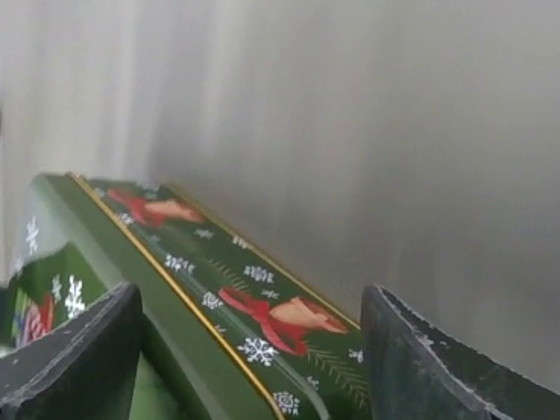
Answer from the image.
The estimated depth of the spot at pixel (469, 166) from the camera is 15.3 cm.
In this image, the depth of the spot at pixel (198, 87) is roughly 24.8 cm.
The camera sees the spot at pixel (143, 325) at a depth of 14.0 cm.
